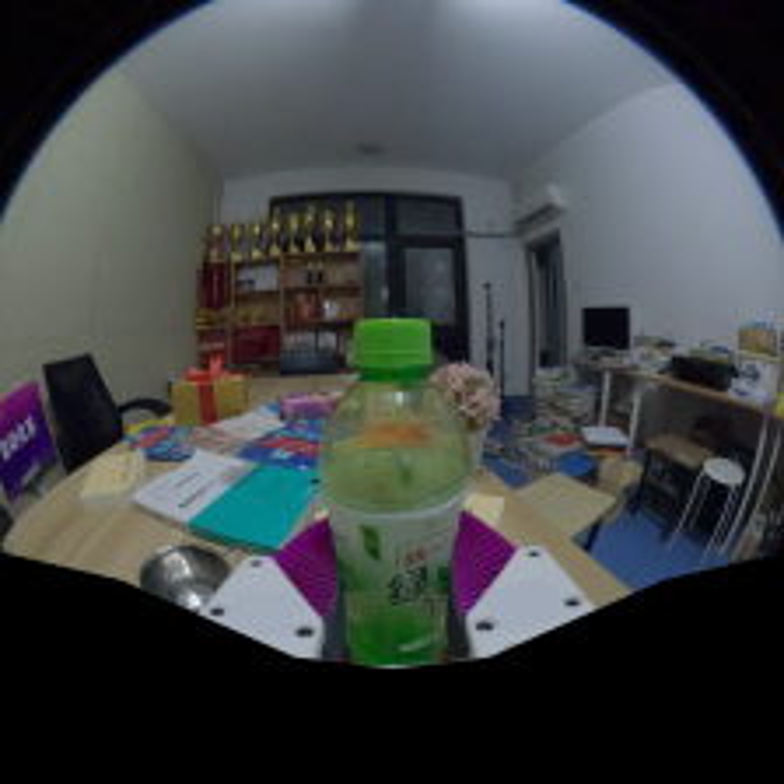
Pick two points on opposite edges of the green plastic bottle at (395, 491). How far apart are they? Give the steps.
Physical size ≈ 4.6 cm
Endpoints: (323, 491), (463, 491)
Apparent size = 463 − 323 = 140 px
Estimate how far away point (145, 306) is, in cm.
171.9
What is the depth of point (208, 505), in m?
0.306
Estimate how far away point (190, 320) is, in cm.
255.8
